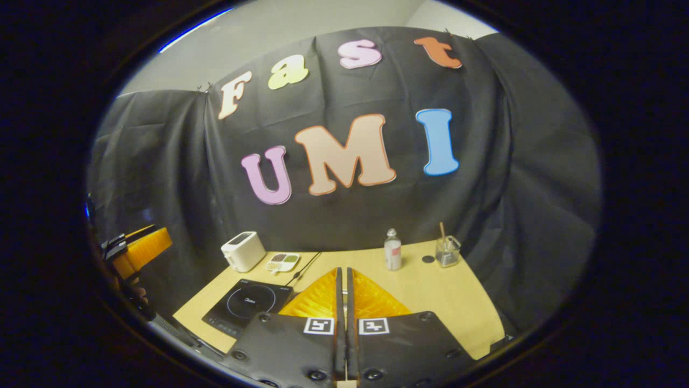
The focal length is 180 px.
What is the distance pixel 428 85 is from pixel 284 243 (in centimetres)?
114.4

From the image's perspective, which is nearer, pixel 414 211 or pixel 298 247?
pixel 414 211

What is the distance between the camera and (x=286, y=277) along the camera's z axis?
64.6 centimetres

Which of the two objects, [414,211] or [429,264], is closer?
[429,264]

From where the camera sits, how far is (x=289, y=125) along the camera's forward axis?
690 mm

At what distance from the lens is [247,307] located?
0.391 meters

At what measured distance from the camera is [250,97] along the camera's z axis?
26.44 inches

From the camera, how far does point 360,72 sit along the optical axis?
1.842 feet

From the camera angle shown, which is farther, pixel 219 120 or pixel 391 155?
pixel 219 120

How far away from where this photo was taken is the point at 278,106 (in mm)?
669

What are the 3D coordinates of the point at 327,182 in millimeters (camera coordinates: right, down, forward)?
(-78, -77, 742)

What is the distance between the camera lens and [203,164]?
0.831 metres

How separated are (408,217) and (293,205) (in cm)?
54.1

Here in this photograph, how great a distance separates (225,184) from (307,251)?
661 mm

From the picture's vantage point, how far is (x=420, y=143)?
627 mm

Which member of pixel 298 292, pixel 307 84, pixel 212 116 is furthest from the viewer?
pixel 212 116

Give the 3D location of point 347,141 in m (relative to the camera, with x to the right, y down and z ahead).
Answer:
(0.010, -0.263, 0.672)

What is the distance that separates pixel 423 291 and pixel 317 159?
716 millimetres

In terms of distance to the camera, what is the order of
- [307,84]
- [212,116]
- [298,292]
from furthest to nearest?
[212,116]
[307,84]
[298,292]

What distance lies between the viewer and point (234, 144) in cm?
76.1

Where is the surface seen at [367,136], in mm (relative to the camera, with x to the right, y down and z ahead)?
(91, -284, 652)

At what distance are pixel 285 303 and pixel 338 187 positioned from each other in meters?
0.559

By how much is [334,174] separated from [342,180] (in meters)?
0.045
